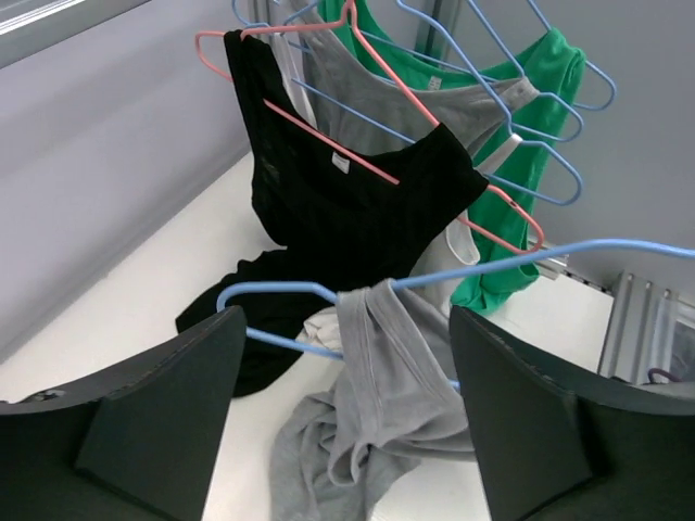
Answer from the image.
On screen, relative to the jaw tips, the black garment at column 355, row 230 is higher.
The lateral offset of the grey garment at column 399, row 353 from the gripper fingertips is 3 cm to the right.
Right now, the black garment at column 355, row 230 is 35 cm from the gripper tips.
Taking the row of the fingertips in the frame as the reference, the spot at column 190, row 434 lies below it.
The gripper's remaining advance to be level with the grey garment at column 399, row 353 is 3 cm.
